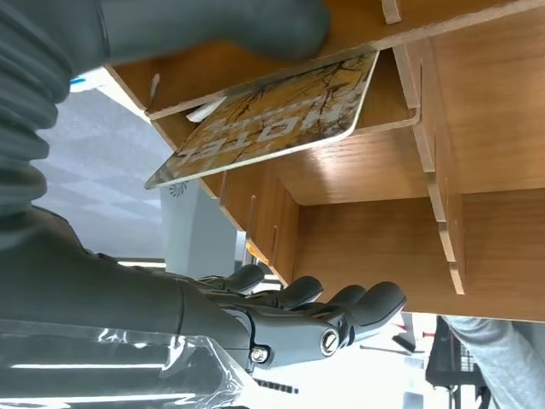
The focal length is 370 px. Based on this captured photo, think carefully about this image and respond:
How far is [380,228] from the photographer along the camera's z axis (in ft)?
0.658

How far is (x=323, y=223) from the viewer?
0.220 m

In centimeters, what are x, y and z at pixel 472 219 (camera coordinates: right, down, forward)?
(9.9, 0.8, 17.7)

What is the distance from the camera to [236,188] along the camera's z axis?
7.43 inches

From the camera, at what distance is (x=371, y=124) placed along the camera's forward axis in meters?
0.111

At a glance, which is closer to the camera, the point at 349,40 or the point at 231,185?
the point at 349,40

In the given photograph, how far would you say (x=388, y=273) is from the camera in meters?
0.190

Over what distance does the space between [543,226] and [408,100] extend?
10.8 centimetres

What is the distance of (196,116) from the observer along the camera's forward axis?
0.154 metres

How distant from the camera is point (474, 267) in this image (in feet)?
0.557

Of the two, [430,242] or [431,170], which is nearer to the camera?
[431,170]

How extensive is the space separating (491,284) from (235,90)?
0.464 ft

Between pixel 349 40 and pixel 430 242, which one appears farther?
pixel 430 242

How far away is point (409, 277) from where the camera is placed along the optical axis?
0.605 ft

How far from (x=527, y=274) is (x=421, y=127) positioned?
0.101 metres

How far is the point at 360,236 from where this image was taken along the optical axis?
0.205 meters

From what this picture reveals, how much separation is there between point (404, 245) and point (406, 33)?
125 mm

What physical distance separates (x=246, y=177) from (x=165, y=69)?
0.068 m

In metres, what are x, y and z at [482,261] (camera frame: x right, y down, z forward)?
(0.100, 0.027, 0.169)

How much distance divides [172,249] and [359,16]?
3.783 ft

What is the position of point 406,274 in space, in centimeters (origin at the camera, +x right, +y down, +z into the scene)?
(6.9, 3.6, 18.5)
